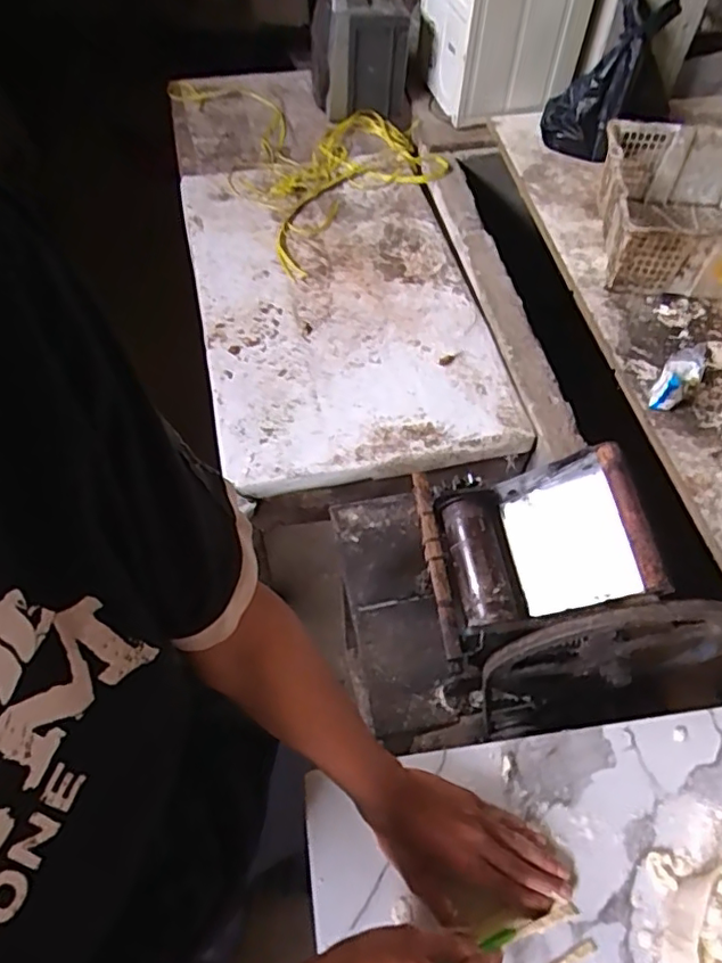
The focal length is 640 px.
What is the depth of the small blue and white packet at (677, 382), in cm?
108.8
